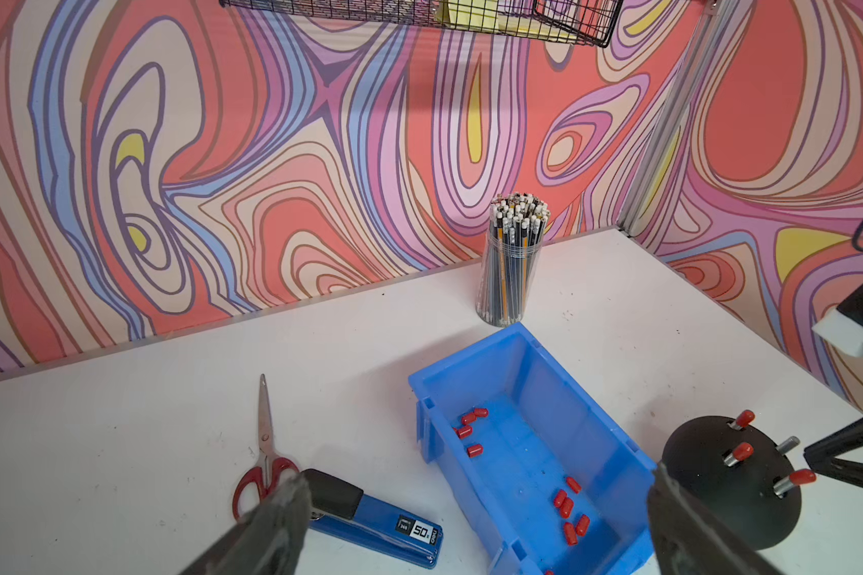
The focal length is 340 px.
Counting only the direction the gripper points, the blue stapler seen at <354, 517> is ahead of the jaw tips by 5.2 inches.
